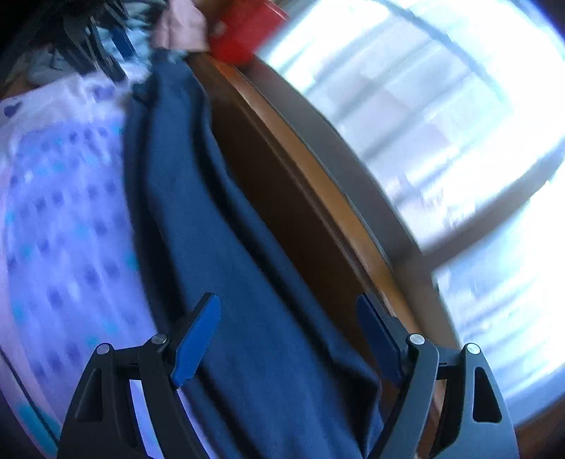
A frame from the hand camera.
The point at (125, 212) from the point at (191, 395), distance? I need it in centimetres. 16.1 centimetres.
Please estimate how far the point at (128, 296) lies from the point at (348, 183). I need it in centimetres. 37.9 centimetres.
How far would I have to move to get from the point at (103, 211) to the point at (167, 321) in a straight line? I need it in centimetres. 10.9 centimetres.
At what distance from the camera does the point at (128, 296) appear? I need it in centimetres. 12.6 centimetres.
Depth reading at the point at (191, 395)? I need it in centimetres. 11.5 centimetres.
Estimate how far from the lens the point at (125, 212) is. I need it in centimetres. 15.6 centimetres.
